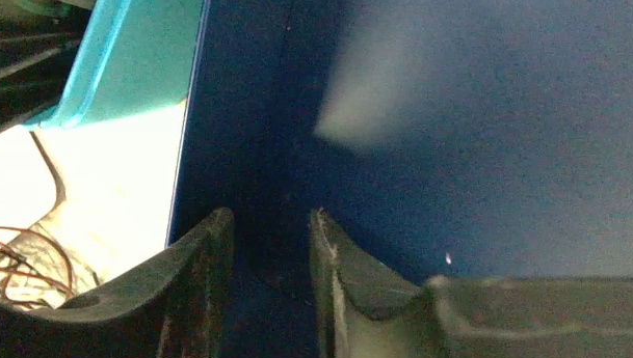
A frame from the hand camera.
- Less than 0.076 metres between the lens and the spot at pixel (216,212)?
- no
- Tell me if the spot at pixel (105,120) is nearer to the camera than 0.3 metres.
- yes
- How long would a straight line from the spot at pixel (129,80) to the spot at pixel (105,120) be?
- approximately 0.017 metres
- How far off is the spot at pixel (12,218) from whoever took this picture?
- approximately 0.223 metres
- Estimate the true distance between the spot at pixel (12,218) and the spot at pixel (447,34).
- approximately 0.224 metres
